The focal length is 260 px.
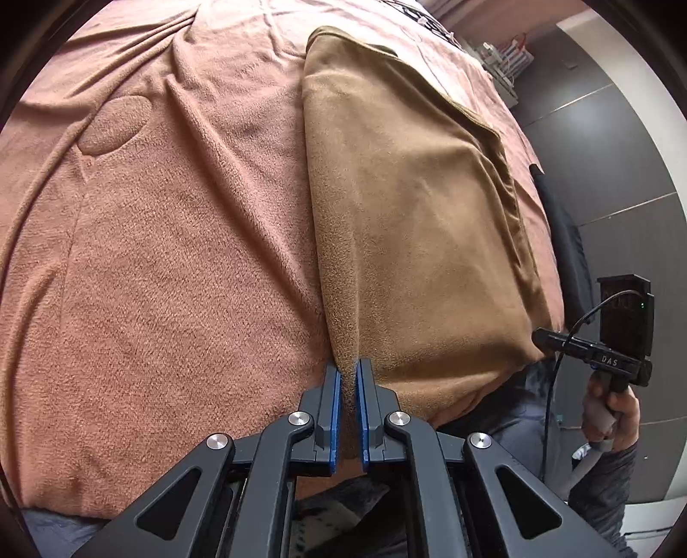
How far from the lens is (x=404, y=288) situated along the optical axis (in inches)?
6.22

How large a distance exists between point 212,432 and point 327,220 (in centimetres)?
11.8

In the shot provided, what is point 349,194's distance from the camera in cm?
14.5

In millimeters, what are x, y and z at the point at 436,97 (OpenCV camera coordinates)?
(99, -217, 213)

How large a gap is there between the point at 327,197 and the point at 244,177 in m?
0.047

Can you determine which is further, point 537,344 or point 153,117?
point 537,344

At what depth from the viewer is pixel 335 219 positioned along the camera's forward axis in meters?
0.135

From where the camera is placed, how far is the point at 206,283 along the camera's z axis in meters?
0.108

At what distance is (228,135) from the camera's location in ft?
0.406

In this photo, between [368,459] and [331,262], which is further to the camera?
[331,262]

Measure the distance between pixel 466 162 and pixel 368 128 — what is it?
116mm

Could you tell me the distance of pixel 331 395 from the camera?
97 millimetres

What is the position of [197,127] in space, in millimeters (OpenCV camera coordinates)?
(-84, -97, 110)

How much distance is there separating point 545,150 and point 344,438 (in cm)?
177.3

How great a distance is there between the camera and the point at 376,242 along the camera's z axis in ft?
0.499

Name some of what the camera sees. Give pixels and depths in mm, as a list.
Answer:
- pink fleece blanket (172, 258): 102 mm
- folded brown garment (412, 215): 171 mm

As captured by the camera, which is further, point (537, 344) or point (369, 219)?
point (537, 344)

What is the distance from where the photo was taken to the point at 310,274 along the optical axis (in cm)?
13.5
